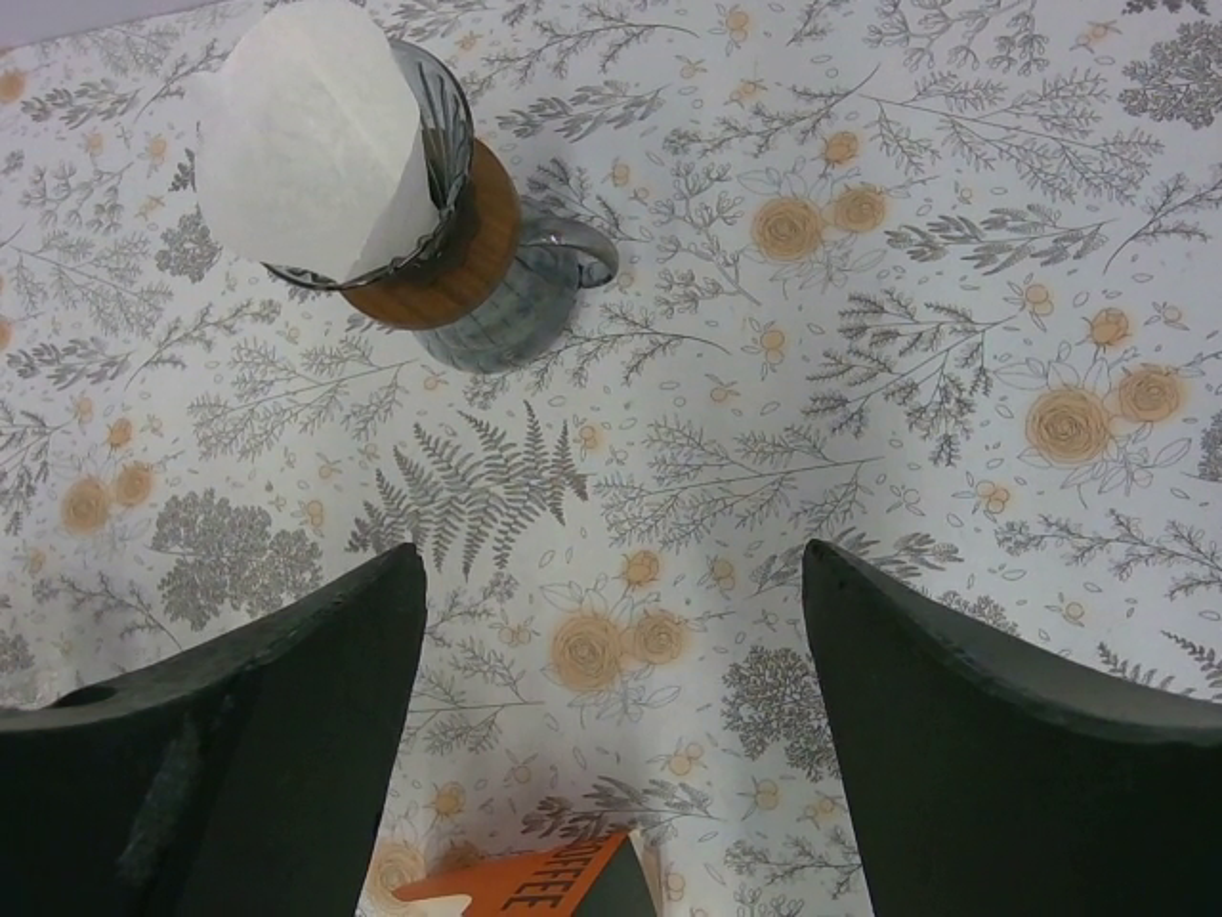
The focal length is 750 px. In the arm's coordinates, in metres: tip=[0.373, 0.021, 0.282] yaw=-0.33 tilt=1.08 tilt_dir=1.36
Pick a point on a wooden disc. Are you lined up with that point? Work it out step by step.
Wooden disc: at (409, 300)
Where the gripper would land if lowered straight down: (730, 596)
Error right in the picture ≈ -0.134 m
Error up in the picture ≈ 0.136 m
Picture right, in the arm's axes = (cos(yaw), sin(yaw)) = (cos(-0.33), sin(-0.33)) = (0.946, -0.324)
Picture up, in the arm's axes = (-sin(yaw), cos(yaw)) = (0.324, 0.946)
Move = error right × picture right + error up × picture up = -0.134 × (0.946, -0.324) + 0.136 × (0.324, 0.946) = (-0.083, 0.172) m
Goal = tip + move = (0.373, 0.021) + (-0.083, 0.172) = (0.290, 0.193) m
Length of the move = √((-0.083)² + 0.172²) = 0.191 m
Lined up (within 0.02 m)? 0.191 ≥ 0.02, so no
